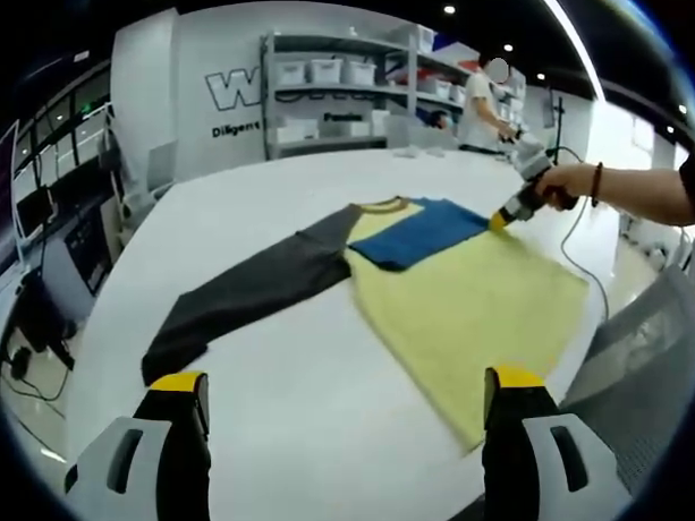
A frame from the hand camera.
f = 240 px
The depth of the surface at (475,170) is 908 mm.
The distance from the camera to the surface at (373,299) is 262 mm.
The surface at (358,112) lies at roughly 2630 mm from the camera.
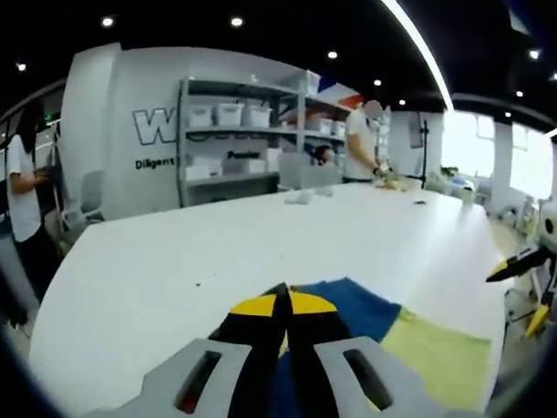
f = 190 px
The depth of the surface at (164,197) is 2188 mm.
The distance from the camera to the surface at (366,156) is 1533 mm.
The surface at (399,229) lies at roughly 638 mm from the camera.
